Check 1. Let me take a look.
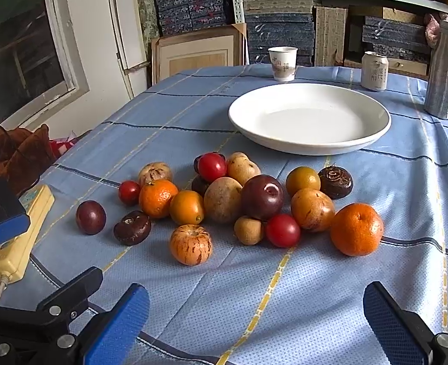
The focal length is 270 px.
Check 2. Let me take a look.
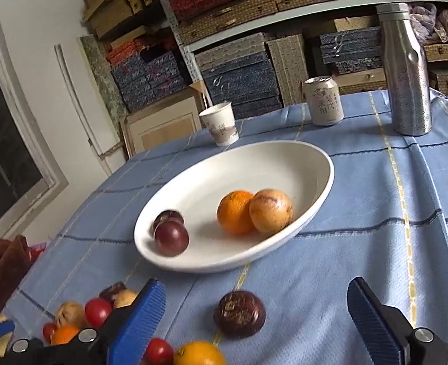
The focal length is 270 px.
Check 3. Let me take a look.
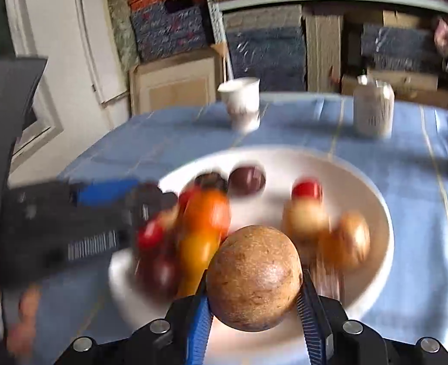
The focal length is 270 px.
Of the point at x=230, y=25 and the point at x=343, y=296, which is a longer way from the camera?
point at x=230, y=25
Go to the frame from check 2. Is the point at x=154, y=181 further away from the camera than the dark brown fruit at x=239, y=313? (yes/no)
yes
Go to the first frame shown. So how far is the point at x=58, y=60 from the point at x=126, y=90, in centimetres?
53.0
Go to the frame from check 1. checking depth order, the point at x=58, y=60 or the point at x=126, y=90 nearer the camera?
point at x=58, y=60
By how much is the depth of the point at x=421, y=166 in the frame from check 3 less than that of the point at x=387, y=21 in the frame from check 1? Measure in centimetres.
71.3
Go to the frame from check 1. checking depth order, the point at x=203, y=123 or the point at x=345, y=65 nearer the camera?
point at x=203, y=123
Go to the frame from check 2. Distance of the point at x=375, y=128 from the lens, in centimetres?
40.0
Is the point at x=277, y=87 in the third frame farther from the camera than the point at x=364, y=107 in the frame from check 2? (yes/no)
yes
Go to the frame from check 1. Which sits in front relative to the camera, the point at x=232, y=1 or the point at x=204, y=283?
point at x=204, y=283
